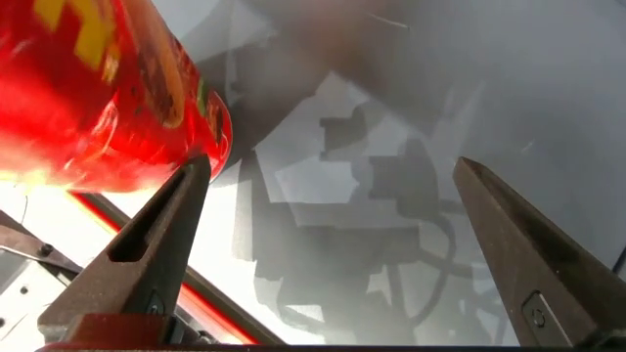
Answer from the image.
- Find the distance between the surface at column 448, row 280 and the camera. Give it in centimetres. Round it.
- approx. 18 centimetres
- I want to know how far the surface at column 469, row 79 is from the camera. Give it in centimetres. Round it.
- approx. 20 centimetres
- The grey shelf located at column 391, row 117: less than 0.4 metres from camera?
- yep
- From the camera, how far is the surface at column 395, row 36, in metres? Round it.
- approx. 0.20 metres
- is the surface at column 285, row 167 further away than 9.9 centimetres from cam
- yep
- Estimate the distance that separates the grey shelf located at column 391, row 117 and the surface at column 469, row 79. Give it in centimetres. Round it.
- approx. 6 centimetres
